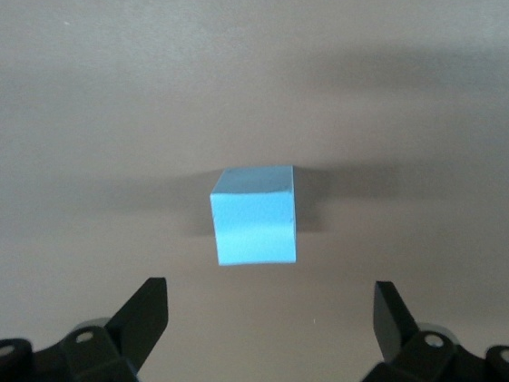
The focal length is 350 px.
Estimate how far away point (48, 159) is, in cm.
30.2
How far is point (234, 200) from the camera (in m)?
0.25
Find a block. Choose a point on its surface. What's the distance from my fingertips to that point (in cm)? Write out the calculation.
Where the fingertips would meet: at (271, 301), depth ≈ 16.4 cm
Block: at (255, 215), depth ≈ 25.3 cm
Forward = object depth − fingertip depth = 25.3 − 16.4 = 8.9 cm
Right of the fingertips ≈ -1.7 cm
Down from the fingertips ≈ -2.8 cm
Distance = √(forward² + right² + down²) = √(8.9² + (-1.7)² + (-2.8)²) = 9.5 cm
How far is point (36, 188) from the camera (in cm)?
31.0
